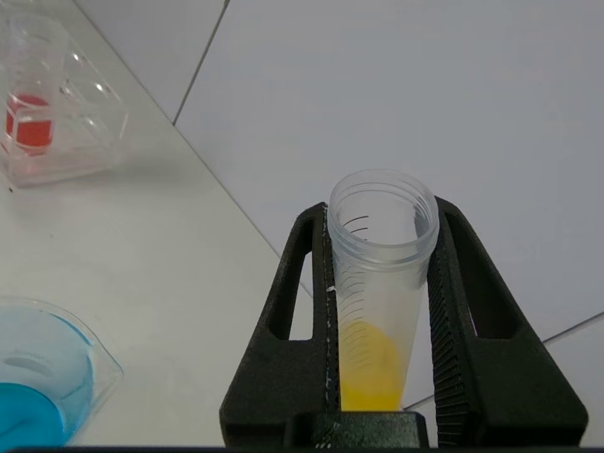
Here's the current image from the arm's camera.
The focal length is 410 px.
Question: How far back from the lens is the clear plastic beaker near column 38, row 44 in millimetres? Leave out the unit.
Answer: 263

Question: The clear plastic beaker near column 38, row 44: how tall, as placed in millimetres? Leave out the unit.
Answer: 119

